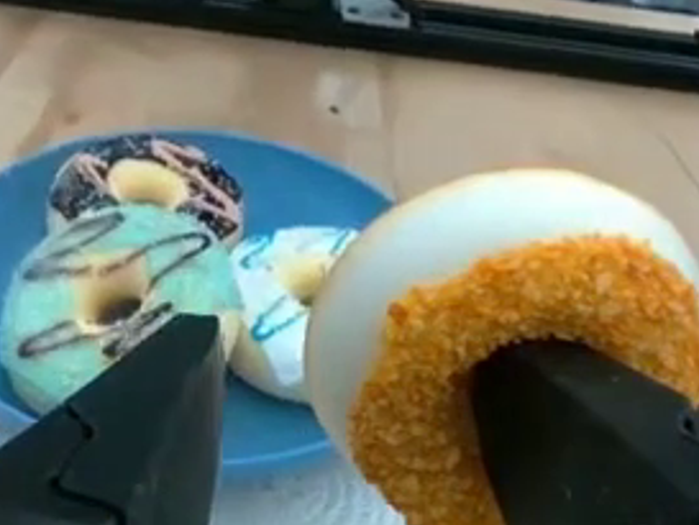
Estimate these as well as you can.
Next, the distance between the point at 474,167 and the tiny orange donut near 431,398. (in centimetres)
~38.9 centimetres
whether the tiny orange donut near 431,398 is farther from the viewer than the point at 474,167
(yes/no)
No
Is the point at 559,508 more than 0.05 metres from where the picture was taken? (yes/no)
Yes
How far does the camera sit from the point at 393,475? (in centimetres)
10.1 centimetres.
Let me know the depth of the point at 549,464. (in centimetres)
Roughly 8.7 centimetres.
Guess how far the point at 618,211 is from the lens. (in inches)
Approximately 3.7 inches.
